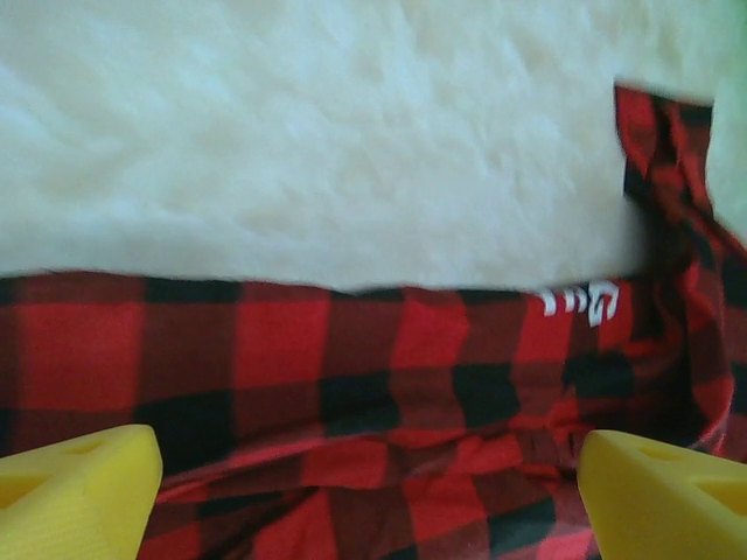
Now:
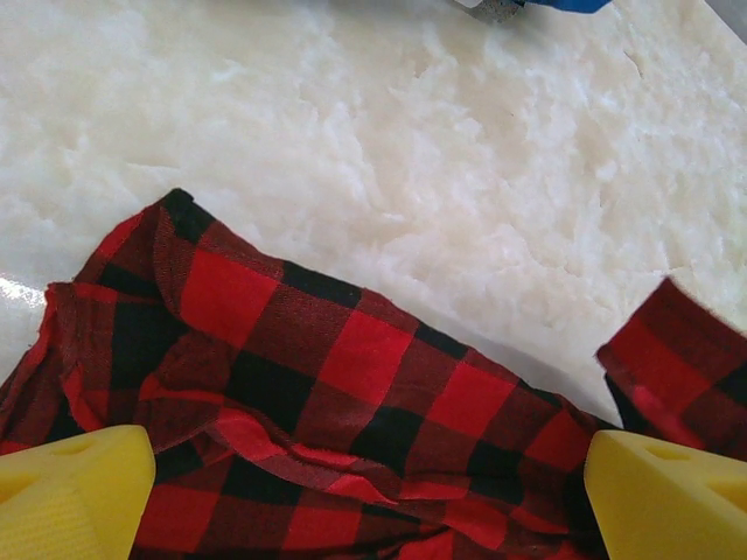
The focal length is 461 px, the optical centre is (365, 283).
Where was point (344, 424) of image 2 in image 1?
hidden
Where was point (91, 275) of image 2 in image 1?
out of view
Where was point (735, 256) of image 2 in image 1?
[609, 29]
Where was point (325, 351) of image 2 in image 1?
[37, 366]
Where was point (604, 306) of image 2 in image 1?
[452, 152]
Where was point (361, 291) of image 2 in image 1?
[44, 272]
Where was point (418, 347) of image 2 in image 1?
[174, 307]
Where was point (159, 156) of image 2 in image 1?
out of view
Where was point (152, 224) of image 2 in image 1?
out of view
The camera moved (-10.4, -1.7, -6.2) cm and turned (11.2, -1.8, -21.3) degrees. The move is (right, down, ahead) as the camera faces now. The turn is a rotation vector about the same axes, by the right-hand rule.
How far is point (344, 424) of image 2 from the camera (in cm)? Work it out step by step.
In image 1: hidden, so can't triangulate
Depth by eye ≈ 22.9 cm
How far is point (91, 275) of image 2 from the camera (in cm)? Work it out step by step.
In image 1: out of view, so can't triangulate
Depth by eye ≈ 20.2 cm
